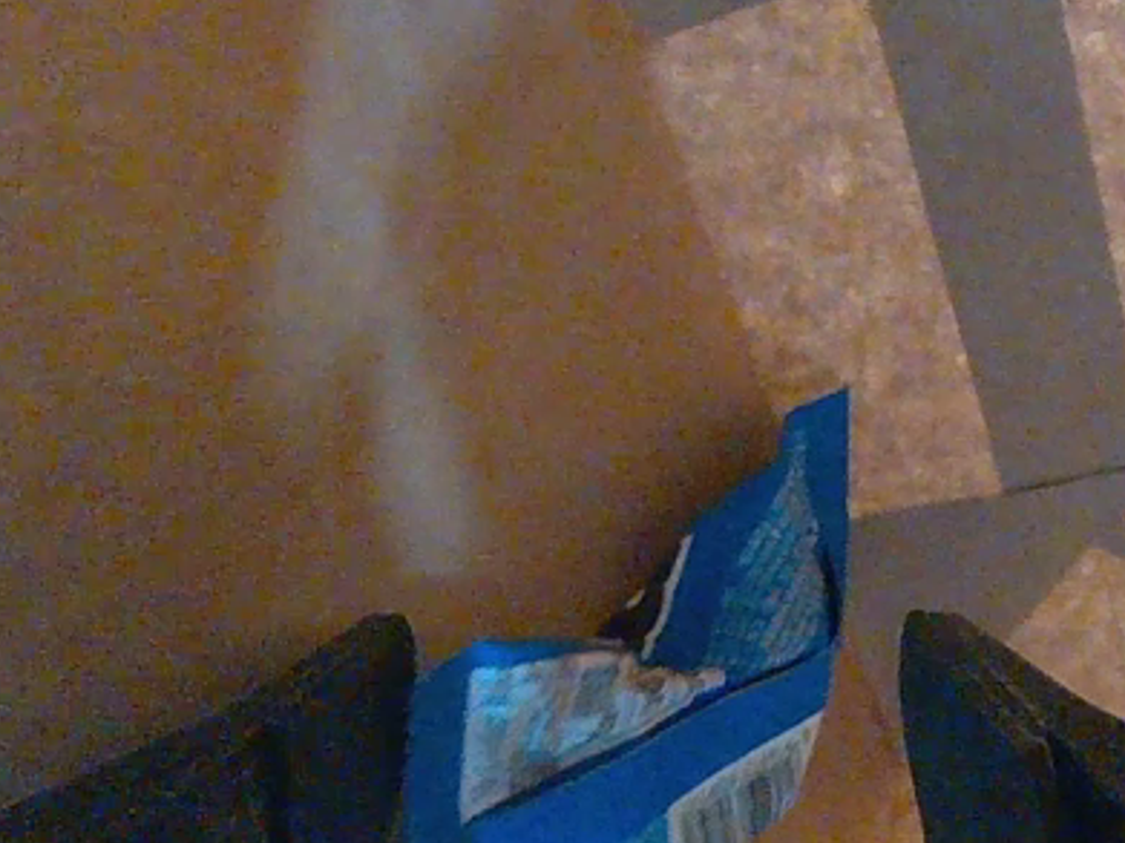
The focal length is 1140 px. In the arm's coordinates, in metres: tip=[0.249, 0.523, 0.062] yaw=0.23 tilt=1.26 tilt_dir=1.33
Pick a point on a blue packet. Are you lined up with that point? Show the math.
Blue packet: pixel (513, 795)
Going straight down, the gripper lands at: (482, 633)
Offset right in the image ≈ -0.015 m (as if seen from straight overhead; perspective puts the point's pixel right of the landing spot)
Offset up in the image ≈ -0.021 m
Image right, in the arm's axes = (cos(yaw), sin(yaw)) = (cos(0.23), sin(0.23)) = (0.974, 0.228)
Image up, in the arm's axes = (-sin(yaw), cos(yaw)) = (-0.228, 0.974)
Move = offset right × image right + offset up × image up = -0.015 × (0.974, 0.228) + (-0.021) × (-0.228, 0.974) = (-0.010, -0.024) m
Target = tip + move = (0.249, 0.523) + (-0.010, -0.024) = (0.239, 0.499) m
Distance to move = √((-0.010)² + (-0.024)²) = 0.026 m
Lined up (within 0.02 m)? 0.026 ≥ 0.02, so no
